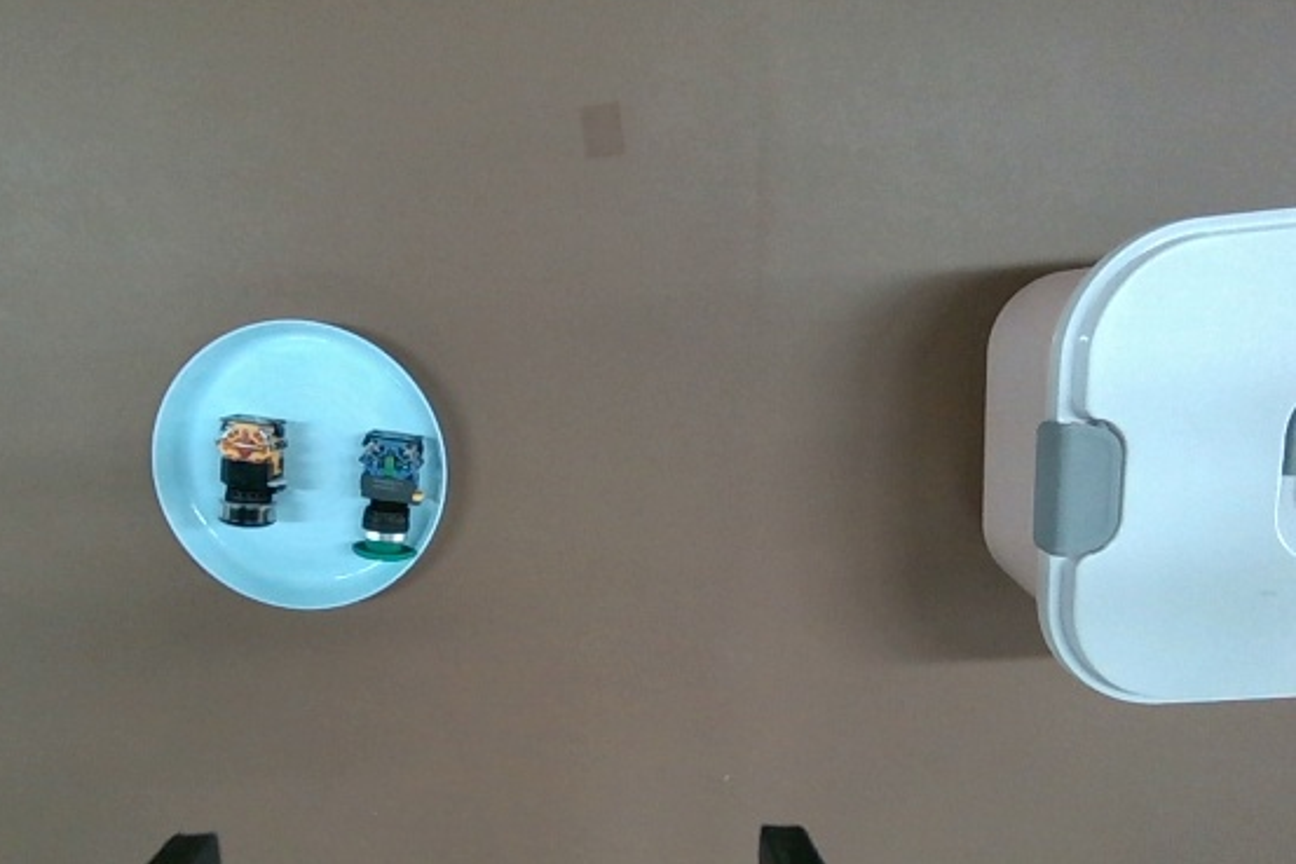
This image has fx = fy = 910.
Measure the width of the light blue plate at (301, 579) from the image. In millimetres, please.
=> 185
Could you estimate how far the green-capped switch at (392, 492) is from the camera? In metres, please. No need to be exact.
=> 0.56
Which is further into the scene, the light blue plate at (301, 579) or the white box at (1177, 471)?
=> light blue plate
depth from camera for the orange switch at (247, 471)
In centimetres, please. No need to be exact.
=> 55
